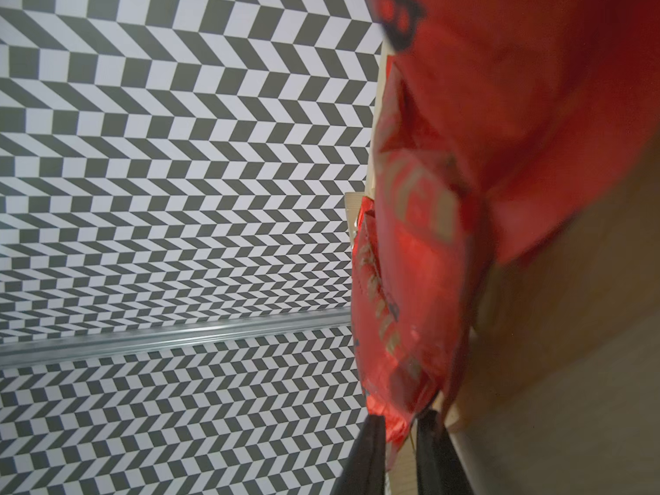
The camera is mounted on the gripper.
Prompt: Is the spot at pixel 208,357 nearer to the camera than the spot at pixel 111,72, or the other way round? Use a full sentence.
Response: Looking at the spot at pixel 111,72 and the spot at pixel 208,357, what sits nearer the lens is the spot at pixel 111,72.

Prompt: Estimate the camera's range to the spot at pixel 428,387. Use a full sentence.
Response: Along the camera's viewing axis, the spot at pixel 428,387 is 7.9 cm out.

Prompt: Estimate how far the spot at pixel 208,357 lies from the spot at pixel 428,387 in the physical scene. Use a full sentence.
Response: Between the spot at pixel 428,387 and the spot at pixel 208,357, the distance is 65.3 cm.

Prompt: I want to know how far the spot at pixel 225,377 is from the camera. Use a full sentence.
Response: Relative to the camera, the spot at pixel 225,377 sits at a depth of 62.5 cm.

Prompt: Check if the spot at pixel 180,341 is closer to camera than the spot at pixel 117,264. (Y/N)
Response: N

